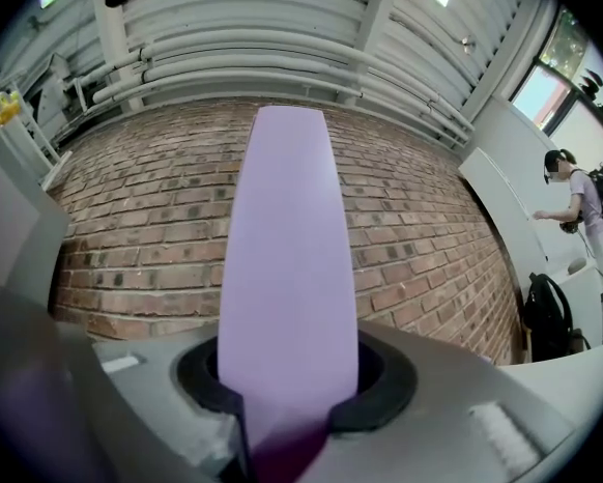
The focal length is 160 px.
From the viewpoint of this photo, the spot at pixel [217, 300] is 0.29 m away.
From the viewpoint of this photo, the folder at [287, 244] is 0.08 m away.
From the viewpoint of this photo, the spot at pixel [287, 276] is 0.07 m away.
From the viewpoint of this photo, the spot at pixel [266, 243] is 0.08 m away.
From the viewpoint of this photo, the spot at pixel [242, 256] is 0.07 m away.
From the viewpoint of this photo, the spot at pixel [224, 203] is 0.40 m away.
